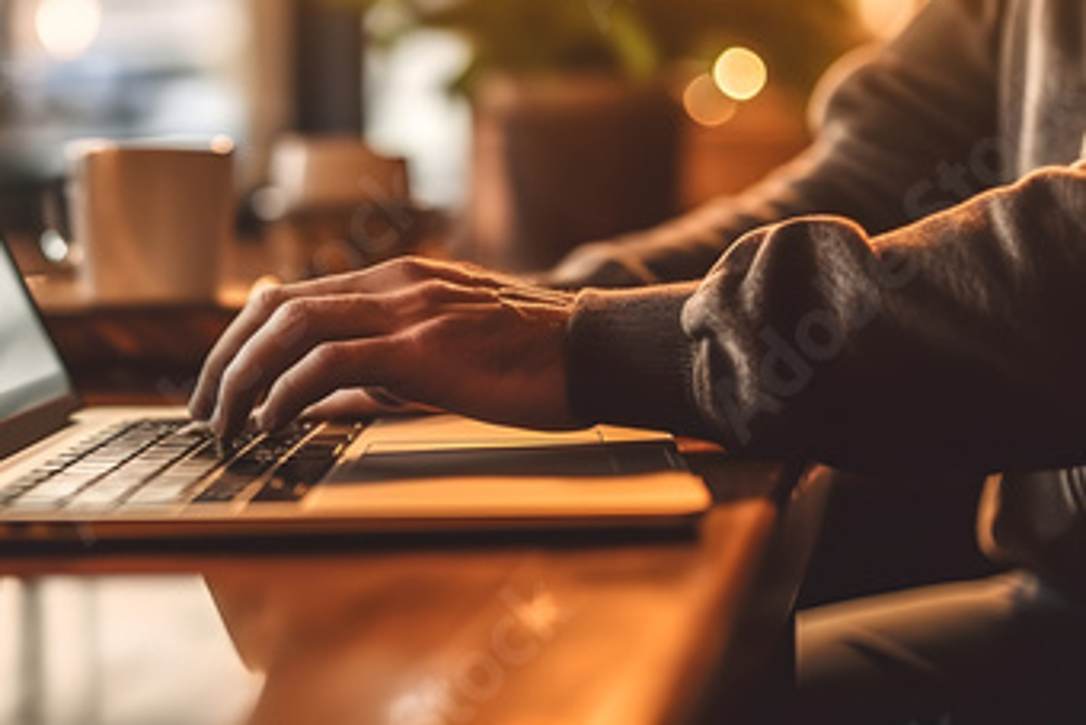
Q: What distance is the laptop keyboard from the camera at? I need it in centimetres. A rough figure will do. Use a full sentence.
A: Along the camera's viewing axis, the laptop keyboard is 98 centimeters out.
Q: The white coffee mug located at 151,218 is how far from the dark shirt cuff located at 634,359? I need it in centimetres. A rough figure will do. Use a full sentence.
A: The distance separating the dark shirt cuff located at 634,359 and the white coffee mug located at 151,218 is roughly 50 centimeters.
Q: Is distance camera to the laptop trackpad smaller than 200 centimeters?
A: Yep.
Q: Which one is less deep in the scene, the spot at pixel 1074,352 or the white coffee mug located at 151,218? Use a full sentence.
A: Looking at the spot at pixel 1074,352 and the white coffee mug located at 151,218, the camera sits closer to the spot at pixel 1074,352.
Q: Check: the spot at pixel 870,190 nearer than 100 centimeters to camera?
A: Nope.
